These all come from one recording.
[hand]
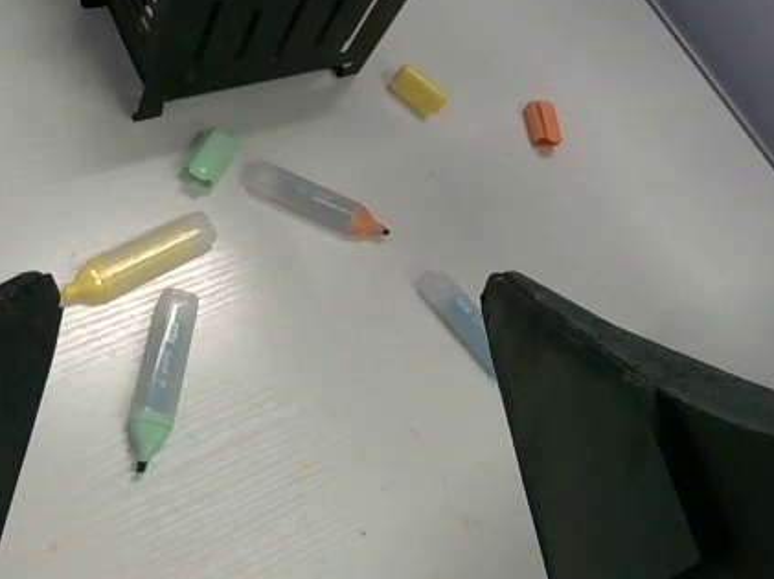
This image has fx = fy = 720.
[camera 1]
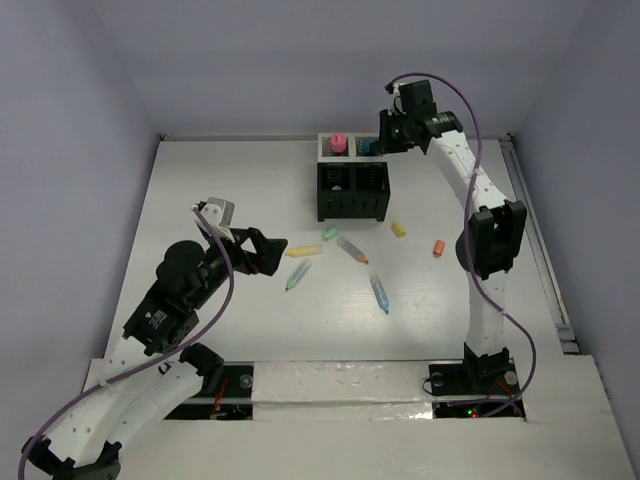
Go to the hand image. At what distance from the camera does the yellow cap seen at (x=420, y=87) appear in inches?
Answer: Close to 22.0 inches.
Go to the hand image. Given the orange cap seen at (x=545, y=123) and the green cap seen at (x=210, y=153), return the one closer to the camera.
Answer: The green cap.
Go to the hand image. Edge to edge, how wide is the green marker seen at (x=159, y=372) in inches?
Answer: Probably around 1.0 inches.
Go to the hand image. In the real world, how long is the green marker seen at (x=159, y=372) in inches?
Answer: Estimated 4.1 inches.
